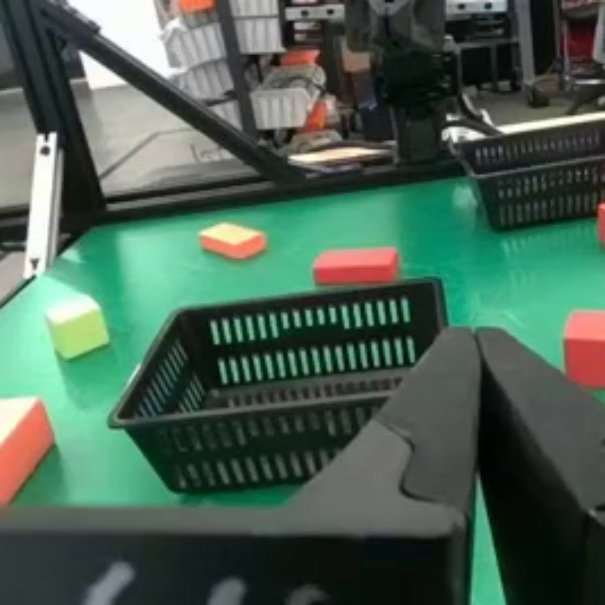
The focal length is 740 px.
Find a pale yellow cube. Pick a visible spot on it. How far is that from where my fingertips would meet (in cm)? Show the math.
Where the fingertips would meet: pixel (474, 357), depth ~ 10.9 cm
Pale yellow cube: pixel (75, 318), depth ~ 48.4 cm
Ahead = object depth - fingertip depth = 48.4 - 10.9 = 37.5 cm
Right of the fingertips ~ -22.6 cm
Down from the fingertips ~ 3.8 cm
Distance = sqrt(ahead**2 + right**2 + down**2) = sqrt(37.5**2 + (-22.6)**2 + 3.8**2) = 43.9 cm
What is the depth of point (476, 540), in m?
0.30
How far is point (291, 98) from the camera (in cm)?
310.0
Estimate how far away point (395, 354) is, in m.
0.41
